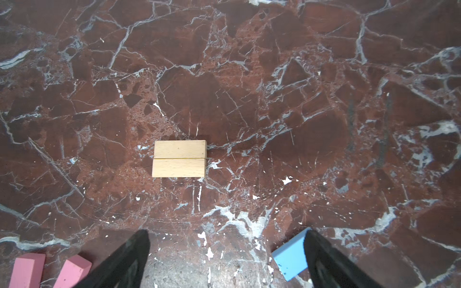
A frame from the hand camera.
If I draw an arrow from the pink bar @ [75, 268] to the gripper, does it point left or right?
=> Right
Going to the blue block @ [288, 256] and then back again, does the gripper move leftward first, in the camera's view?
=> No
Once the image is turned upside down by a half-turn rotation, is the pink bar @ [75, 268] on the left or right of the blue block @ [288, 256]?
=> Right
